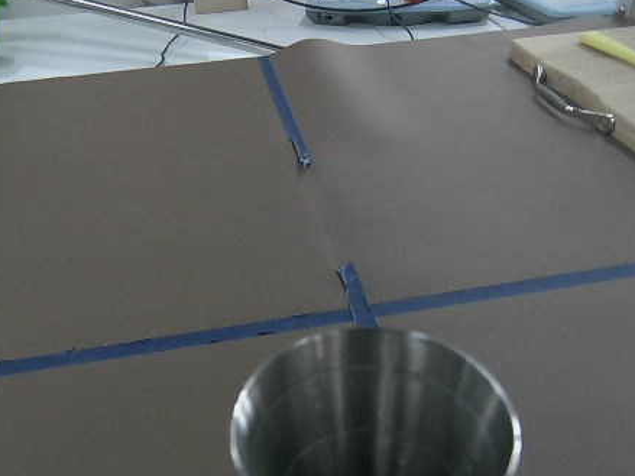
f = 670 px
The surface at (517, 220) lies at roughly 0.38 metres from the camera.
distance from the surface at (434, 255) to the surface at (349, 413) is roughly 0.21 metres
Between the surface at (434, 255) and the surface at (168, 135), the one lying at greater depth is the surface at (168, 135).
Looking through the camera, the surface at (392, 468) is about 0.16 metres away.
The depth at the surface at (301, 139) is 0.49 metres.
